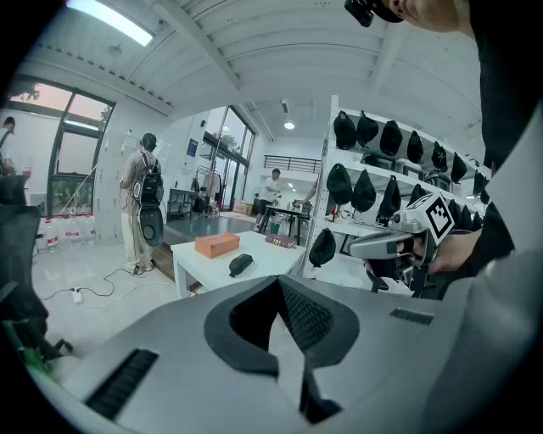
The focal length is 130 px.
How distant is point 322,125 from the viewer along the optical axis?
4660 mm

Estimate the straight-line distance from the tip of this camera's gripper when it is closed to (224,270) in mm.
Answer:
529

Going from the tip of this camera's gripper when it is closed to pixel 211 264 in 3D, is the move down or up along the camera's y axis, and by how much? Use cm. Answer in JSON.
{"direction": "down", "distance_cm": 18.9}

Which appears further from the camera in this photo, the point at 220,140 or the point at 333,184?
the point at 220,140

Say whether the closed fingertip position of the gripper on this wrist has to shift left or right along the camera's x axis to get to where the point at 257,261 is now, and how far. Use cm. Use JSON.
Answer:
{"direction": "left", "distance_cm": 9.4}

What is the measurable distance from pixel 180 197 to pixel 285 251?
126.05 inches

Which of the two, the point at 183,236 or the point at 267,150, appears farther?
the point at 267,150

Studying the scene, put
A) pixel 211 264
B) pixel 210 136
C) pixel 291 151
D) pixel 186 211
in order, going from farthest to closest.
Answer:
pixel 291 151
pixel 210 136
pixel 186 211
pixel 211 264

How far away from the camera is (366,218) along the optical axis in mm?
2149

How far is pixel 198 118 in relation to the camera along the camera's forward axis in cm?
273.9

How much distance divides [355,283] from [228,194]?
5268 millimetres

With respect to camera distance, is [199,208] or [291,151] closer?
[199,208]

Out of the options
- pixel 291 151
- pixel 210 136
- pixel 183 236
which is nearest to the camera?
pixel 183 236

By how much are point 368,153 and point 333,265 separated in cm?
100.9

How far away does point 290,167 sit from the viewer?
6342 millimetres

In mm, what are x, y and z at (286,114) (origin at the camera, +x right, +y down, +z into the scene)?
(564, -4225, 4560)

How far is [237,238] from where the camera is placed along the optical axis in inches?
31.69

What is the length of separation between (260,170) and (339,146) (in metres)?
6.128

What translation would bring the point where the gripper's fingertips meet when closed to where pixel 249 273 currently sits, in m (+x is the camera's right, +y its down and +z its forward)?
(-0.119, 0.218, 0.450)

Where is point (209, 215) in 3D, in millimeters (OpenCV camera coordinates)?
(-2008, 16, 3853)

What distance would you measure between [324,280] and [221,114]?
17.811 feet

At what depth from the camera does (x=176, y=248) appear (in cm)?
62.0

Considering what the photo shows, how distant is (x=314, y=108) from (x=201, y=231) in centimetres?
548.9

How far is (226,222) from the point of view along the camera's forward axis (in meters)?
3.627

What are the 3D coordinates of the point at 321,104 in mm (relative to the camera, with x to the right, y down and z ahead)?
(1712, -3938, 3554)

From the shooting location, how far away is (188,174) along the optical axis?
3.046 m

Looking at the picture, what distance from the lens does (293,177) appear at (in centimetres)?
628.4
